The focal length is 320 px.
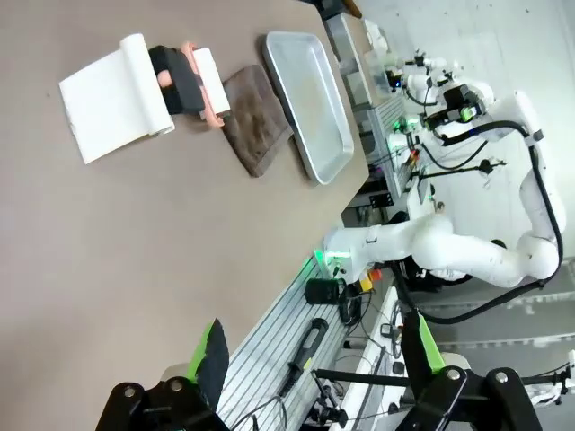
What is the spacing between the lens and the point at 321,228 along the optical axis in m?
0.745

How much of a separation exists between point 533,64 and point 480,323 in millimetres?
2796

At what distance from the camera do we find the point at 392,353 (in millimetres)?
1235

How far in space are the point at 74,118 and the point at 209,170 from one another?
218 millimetres

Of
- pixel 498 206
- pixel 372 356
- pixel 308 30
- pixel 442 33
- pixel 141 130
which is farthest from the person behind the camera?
pixel 498 206

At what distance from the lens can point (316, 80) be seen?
0.795 metres

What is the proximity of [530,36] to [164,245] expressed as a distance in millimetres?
3629

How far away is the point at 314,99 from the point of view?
30.43 inches

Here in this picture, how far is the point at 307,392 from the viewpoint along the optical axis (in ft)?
2.856

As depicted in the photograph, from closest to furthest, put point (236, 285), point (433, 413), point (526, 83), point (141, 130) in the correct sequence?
point (433, 413) → point (141, 130) → point (236, 285) → point (526, 83)

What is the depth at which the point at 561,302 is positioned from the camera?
2.694 meters

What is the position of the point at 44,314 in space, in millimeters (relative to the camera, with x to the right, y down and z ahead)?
(-249, 81, 250)

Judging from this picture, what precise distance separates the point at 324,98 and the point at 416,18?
2.932 meters

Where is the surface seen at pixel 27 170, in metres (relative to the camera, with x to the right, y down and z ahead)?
(-0.267, -0.063, 0.243)

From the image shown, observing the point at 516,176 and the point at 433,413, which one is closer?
the point at 433,413

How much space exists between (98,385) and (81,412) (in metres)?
0.040

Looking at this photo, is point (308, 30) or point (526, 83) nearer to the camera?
point (308, 30)

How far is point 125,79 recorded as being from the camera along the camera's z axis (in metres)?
0.278

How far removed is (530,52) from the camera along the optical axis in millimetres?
2244

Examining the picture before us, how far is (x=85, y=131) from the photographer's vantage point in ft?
0.949

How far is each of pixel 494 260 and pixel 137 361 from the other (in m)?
0.814

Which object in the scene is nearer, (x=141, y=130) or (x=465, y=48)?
(x=141, y=130)

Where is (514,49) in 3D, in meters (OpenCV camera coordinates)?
(2.196, -1.830, 2.339)
